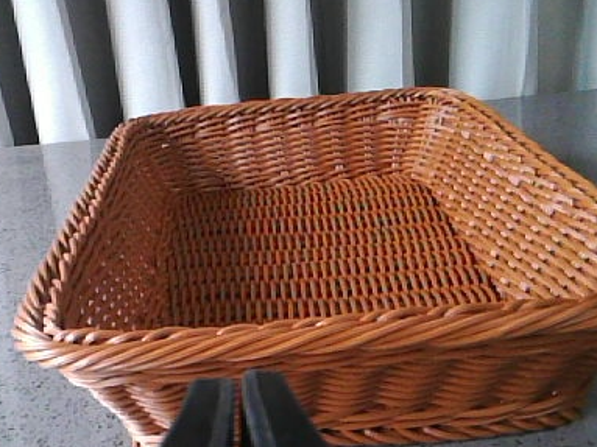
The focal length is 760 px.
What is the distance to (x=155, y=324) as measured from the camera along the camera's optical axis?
0.368 m

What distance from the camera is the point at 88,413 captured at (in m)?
0.327

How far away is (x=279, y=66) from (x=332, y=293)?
1.333 ft

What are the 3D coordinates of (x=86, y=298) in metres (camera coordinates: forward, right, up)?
(0.315, -0.089, -0.031)

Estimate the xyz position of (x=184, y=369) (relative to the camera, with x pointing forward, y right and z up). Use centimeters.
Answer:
(24.3, -3.7, -4.7)

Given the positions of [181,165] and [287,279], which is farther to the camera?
[181,165]

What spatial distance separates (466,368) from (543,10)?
1.889 feet

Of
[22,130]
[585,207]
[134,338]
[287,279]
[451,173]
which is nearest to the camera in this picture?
[134,338]

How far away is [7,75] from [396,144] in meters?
0.415

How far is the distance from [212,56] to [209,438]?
68.1 cm

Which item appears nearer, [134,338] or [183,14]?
[134,338]

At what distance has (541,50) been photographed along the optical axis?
0.771 meters

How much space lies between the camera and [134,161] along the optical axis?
49.4 centimetres

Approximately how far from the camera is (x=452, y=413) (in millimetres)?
289

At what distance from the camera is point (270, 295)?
1.325ft

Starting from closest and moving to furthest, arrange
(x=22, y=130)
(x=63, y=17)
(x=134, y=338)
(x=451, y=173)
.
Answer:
1. (x=134, y=338)
2. (x=451, y=173)
3. (x=63, y=17)
4. (x=22, y=130)

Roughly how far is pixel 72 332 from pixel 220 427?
17.3cm

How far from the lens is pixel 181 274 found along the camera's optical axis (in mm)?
423

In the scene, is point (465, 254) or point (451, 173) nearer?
point (465, 254)

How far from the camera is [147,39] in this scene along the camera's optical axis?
2.383ft

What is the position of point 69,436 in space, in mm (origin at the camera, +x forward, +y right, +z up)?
(313, -95, -89)

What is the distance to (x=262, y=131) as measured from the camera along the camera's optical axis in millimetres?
544

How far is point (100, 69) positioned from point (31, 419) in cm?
49.7
